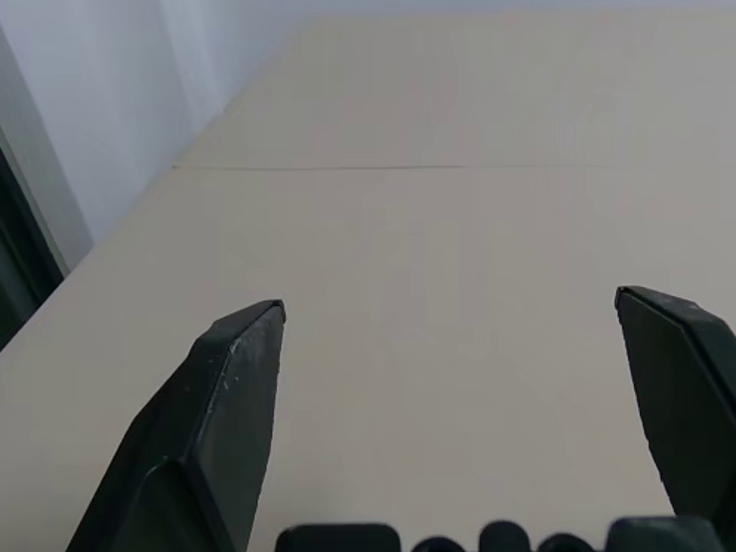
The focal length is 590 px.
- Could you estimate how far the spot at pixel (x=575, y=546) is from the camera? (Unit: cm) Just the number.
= 6.1
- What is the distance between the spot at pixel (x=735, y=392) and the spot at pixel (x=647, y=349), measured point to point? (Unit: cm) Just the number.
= 2.6
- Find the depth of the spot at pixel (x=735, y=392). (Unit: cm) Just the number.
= 7.6
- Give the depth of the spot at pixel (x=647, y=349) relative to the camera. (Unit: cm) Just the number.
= 10.1
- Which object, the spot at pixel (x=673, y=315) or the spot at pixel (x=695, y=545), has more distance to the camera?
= spot at pixel (x=673, y=315)
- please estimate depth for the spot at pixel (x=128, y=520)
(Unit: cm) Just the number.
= 7.1
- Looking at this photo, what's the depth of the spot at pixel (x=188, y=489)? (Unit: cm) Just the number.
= 8.0
